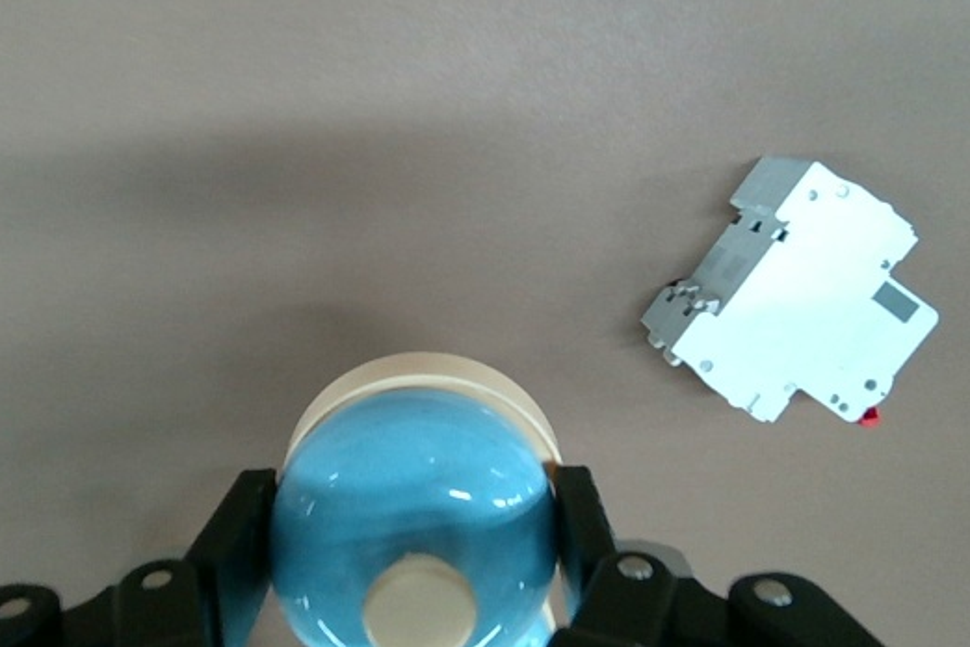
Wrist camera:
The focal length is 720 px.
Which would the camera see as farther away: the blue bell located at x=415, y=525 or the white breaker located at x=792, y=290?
white breaker
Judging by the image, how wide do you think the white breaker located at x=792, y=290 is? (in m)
0.068
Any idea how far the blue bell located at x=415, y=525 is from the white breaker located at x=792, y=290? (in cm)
15.0
